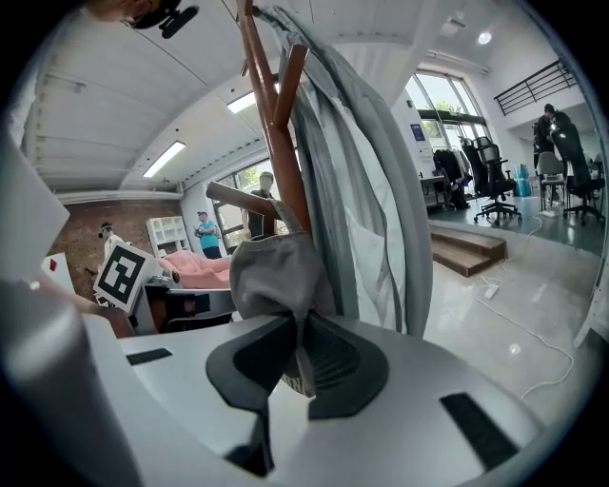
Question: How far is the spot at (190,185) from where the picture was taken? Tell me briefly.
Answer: Depth: 3.26 metres.

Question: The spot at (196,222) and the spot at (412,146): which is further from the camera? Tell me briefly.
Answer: The spot at (196,222), by depth.

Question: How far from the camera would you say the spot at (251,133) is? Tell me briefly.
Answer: The depth is 2.54 metres.

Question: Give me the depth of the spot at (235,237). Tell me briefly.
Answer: About 3.83 metres.

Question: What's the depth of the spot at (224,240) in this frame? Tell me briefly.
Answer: 3.85 metres from the camera.

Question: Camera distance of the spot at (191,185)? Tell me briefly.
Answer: Maybe 3.26 metres.

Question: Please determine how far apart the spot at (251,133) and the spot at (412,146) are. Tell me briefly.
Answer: About 3.60 metres, straight-line.

